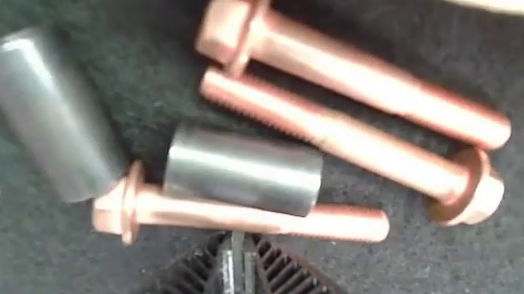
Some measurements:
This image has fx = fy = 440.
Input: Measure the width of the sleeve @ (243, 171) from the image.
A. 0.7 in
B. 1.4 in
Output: A
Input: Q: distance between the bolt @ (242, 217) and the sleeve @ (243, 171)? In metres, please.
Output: 0.016 m
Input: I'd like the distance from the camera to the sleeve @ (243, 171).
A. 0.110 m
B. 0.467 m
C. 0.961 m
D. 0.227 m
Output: A
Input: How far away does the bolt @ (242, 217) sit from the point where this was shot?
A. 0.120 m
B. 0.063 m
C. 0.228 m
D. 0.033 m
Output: A
